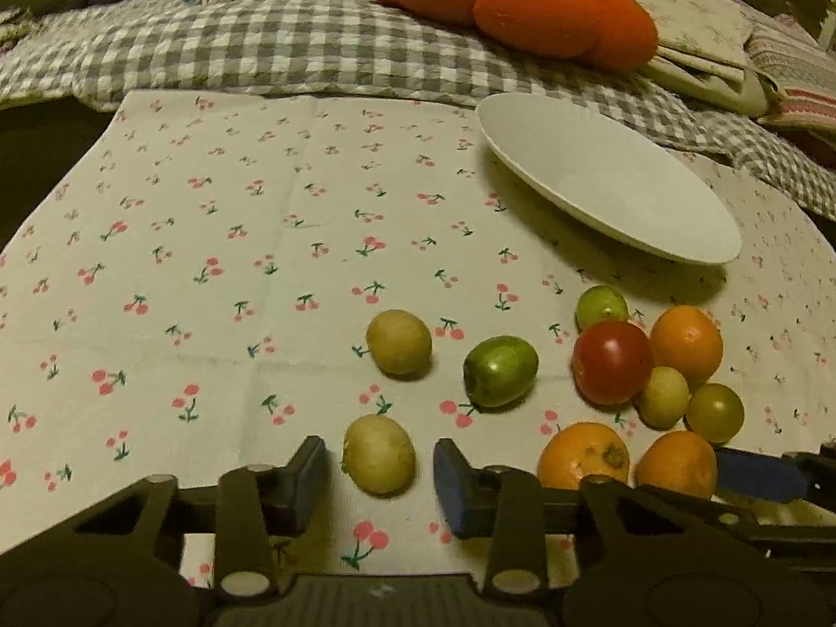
Is the red tomato @ [611, 357]'s center x pixel coordinate less than the yellow fruit @ [398, 338]'s?
[a] yes [b] no
b
The red tomato @ [611, 357] gets reached by a sideways scan starting at the image centre if the scan goes which way, right or left?
[a] left [b] right
b
